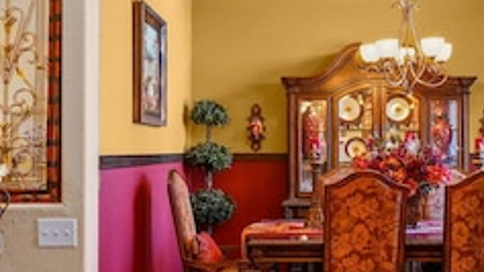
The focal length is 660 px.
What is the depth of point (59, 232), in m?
2.902
